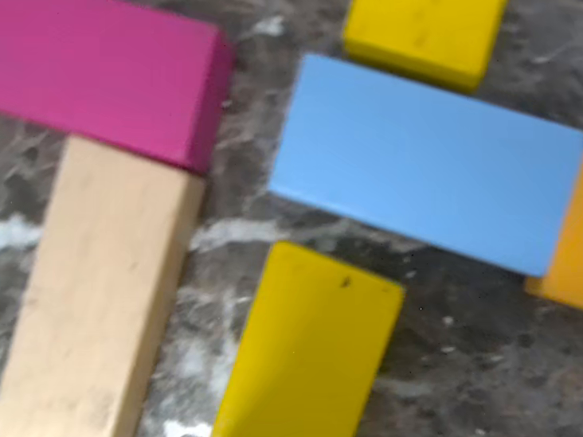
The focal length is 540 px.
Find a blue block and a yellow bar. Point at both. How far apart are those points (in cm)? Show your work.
Blue block: at (411, 158), depth ≈ 11.1 cm
Yellow bar: at (326, 310), depth ≈ 11.4 cm
Difference across the image ≈ 3.4 cm
Depth difference = 11.4 - 11.1 = 0.3 cm
Straight-line distance = √(difference across the image² + depth difference²) = √(3.4² + 0.3²) = 3.4 cm
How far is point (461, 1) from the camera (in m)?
0.109
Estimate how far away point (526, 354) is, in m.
0.124
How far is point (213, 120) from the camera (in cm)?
12.6
